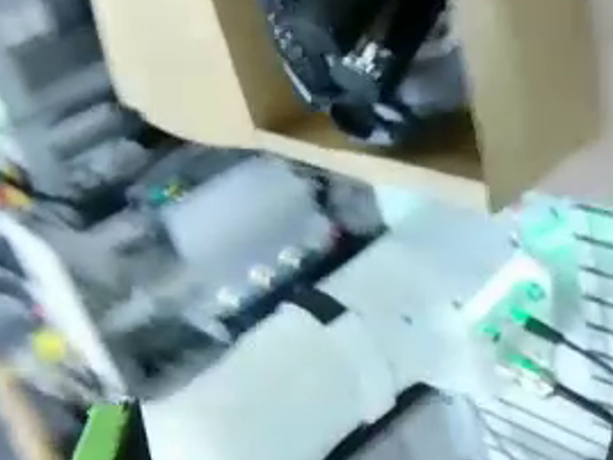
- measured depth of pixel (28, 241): 7.4 ft
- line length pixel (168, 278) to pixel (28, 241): 1.4 ft
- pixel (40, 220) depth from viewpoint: 7.2 ft
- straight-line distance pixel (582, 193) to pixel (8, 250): 8.2 ft
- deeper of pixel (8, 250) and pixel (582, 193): Pixel (8, 250)
